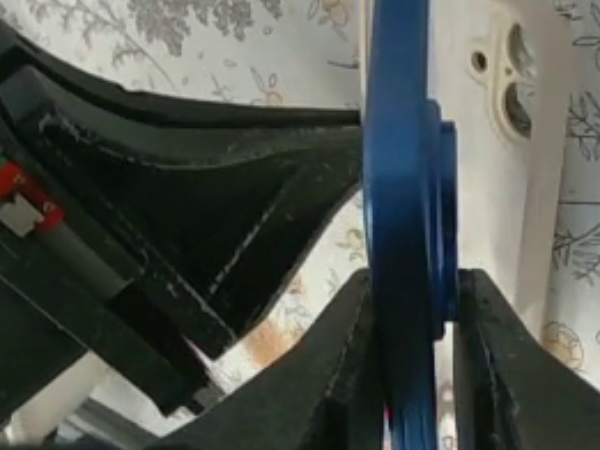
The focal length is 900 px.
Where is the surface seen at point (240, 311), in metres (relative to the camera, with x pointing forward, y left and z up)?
(0.270, 0.017, -0.025)

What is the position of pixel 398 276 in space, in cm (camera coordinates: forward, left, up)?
(11.7, -1.3, -0.7)

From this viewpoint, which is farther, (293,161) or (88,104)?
(293,161)

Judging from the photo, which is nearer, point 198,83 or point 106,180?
point 106,180

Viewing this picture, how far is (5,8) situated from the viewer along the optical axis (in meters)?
0.500

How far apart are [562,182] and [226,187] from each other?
9.3 cm

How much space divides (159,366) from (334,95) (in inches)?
4.49

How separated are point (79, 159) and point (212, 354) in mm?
74

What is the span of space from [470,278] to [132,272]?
114 mm

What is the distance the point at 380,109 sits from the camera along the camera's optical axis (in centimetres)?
11.3

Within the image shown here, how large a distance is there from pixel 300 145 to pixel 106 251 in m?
0.068

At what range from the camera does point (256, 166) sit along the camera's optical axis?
0.838 feet

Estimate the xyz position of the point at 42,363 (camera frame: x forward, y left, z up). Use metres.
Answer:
(0.237, 0.063, -0.034)

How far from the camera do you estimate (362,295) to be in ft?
0.418

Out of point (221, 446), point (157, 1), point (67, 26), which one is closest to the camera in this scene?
point (221, 446)

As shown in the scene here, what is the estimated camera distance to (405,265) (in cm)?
11.6

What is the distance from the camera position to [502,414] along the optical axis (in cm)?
8.5

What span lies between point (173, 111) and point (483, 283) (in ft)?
0.467

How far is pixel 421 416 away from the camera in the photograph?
0.135 meters

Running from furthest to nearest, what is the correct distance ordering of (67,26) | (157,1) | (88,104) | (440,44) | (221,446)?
(67,26)
(157,1)
(440,44)
(88,104)
(221,446)

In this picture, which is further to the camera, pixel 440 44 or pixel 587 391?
pixel 440 44

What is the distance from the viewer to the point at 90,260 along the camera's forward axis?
0.220 meters

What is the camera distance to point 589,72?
221mm
